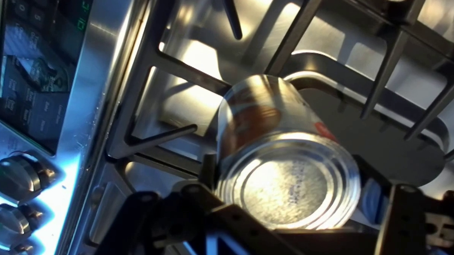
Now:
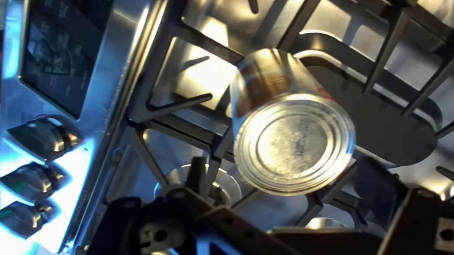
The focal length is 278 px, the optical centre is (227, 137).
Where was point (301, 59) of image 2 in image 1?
[293, 82]
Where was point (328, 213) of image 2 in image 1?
hidden
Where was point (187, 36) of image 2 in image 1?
[167, 66]
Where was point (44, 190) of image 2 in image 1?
[21, 232]
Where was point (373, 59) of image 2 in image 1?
[372, 78]
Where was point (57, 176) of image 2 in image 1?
[36, 214]
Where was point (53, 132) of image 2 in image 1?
[27, 170]
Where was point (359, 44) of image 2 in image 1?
[355, 62]
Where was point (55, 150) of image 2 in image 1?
[31, 190]
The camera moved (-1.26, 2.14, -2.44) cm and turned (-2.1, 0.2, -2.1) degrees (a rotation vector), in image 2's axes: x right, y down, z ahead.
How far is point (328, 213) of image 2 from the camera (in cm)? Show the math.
Same point in image 1: hidden, so can't triangulate
Depth by eye ~ 42.2 cm
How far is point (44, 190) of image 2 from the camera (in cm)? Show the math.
Same point in image 1: (21, 232)
Lens distortion: small
Without the rotation = (21, 232) rotated by (2.1, -0.2, 2.1) degrees = (19, 213)
Parallax in x = 19 - 44 = -25 px
Pixels from centre = 19 - 227 = -208 px
Depth = (focal length * move right - pixels from centre * move ahead) / parallax = (278 * (-1.26) - (-208) * (-2.44)) / (-25) = (-350.28 - 507.52) / (-25) = -857.8 / (-25) = 34.3 cm
